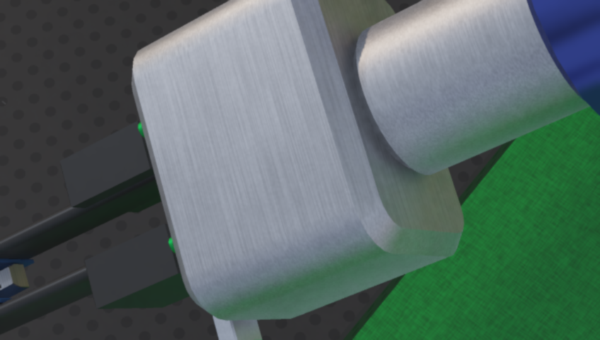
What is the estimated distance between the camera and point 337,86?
0.325 metres

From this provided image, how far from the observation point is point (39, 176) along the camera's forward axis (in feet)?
2.048

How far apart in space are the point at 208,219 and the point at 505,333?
1.201 m

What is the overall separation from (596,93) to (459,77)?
3.3cm

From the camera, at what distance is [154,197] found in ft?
1.285

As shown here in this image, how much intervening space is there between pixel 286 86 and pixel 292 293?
0.054 metres

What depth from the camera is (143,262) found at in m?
0.365

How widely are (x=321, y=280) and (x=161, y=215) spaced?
0.965 feet

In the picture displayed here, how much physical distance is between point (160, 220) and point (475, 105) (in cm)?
32.3

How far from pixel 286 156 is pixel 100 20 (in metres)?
0.351

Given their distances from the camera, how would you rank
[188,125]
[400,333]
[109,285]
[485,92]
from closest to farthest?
[485,92] → [188,125] → [109,285] → [400,333]

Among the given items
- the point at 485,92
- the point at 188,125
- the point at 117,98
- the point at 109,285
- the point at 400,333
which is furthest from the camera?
the point at 400,333

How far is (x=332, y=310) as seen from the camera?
0.600 m

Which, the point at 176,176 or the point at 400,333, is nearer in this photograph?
the point at 176,176

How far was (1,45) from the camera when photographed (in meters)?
0.651

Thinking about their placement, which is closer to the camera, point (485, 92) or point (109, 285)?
point (485, 92)

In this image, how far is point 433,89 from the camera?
0.317 meters

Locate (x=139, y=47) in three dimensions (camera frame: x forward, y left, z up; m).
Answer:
(0.650, 0.081, 0.061)

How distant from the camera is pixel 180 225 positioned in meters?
0.342

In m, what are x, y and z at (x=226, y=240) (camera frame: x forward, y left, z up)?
(0.334, 0.019, -0.018)

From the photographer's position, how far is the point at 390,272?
1.142ft

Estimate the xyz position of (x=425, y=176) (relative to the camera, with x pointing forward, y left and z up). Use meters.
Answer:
(0.346, -0.034, -0.002)

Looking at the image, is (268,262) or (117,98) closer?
(268,262)
